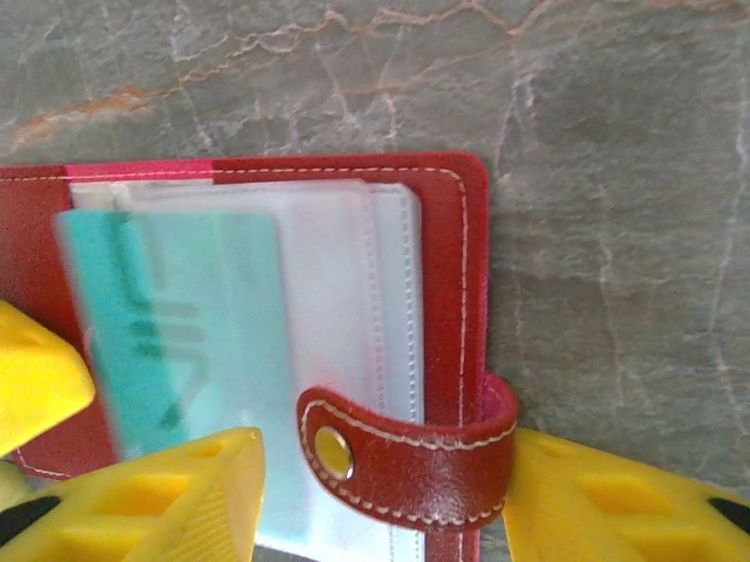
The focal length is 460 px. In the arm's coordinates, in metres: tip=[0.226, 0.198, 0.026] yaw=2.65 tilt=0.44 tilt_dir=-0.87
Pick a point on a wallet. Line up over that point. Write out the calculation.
Wallet: pixel (430, 477)
Where the gripper would land: (381, 449)
Gap right in the picture ≈ 0.015 m
Gap up in the picture ≈ 0.010 m, ignoring height (the point only appears below the landing spot because of the viewpoint)
Picture right, in the arm's axes = (cos(yaw), sin(yaw)) = (cos(2.65), sin(2.65)) = (-0.882, 0.472)
Picture up, in the arm's axes = (-sin(yaw), cos(yaw)) = (-0.472, -0.882)
Move = gap right · picture right + gap up · picture up = 0.015 · (-0.882, 0.472) + 0.010 · (-0.472, -0.882) = (-0.018, -0.002) m
Goal = tip + move = (0.226, 0.198) + (-0.018, -0.002) = (0.208, 0.196) m
Distance to move = √((-0.018)² + (-0.002)²) = 0.018 m
Lined up already (within 0.02 m)? 0.018 < 0.02, so yes
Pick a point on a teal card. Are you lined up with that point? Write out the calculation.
Teal card: pixel (181, 289)
Where the gripper would land: (381, 449)
Gap right in the picture ≈ -0.051 m
Gap up in the picture ≈ 0.027 m
Picture right, in the arm's axes = (cos(yaw), sin(yaw)) = (cos(2.65), sin(2.65)) = (-0.882, 0.472)
Picture up, in the arm's axes = (-sin(yaw), cos(yaw)) = (-0.472, -0.882)
Move = gap right · picture right + gap up · picture up = -0.051 · (-0.882, 0.472) + 0.027 · (-0.472, -0.882) = (0.032, -0.048) m
Goal = tip + move = (0.226, 0.198) + (0.032, -0.048) = (0.258, 0.150) m
Distance to move = √(0.032² + (-0.048)²) = 0.058 m
Lined up (within 0.02 m)? 0.058 ≥ 0.02, so no
